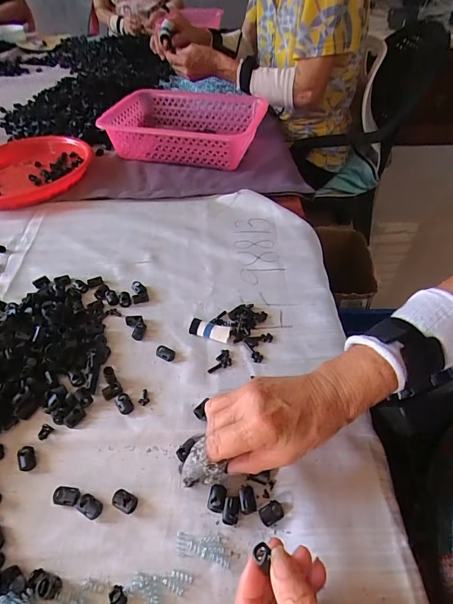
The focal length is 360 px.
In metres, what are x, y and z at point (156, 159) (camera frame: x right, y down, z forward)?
(-0.131, -0.264, 0.675)

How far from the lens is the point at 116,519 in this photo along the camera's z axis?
0.300m

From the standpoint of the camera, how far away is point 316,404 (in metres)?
0.281

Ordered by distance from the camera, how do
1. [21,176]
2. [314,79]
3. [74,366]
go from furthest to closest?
[21,176]
[314,79]
[74,366]

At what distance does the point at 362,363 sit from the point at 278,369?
0.352ft

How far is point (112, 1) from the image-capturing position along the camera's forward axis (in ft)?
3.743

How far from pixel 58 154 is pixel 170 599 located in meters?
0.723

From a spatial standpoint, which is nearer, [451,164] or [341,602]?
[341,602]

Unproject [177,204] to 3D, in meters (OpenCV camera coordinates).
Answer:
(-0.081, -0.160, 0.600)

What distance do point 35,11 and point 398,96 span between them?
1606mm

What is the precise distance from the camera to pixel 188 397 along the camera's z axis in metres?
0.369

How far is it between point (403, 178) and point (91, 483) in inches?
49.39

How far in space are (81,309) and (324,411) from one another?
0.302 metres

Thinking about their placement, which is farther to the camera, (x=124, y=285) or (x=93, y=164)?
(x=93, y=164)

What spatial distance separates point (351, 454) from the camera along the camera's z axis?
327mm

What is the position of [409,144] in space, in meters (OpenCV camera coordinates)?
(0.552, -0.476, 1.097)

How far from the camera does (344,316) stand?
2.364 ft

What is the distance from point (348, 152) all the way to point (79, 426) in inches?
27.04

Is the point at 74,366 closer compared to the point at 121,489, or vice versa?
the point at 121,489

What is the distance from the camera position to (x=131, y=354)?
1.345 feet

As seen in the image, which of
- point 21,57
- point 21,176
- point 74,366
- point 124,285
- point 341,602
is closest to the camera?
point 341,602

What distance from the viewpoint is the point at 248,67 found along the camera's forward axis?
1.991ft

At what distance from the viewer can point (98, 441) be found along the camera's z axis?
13.41 inches
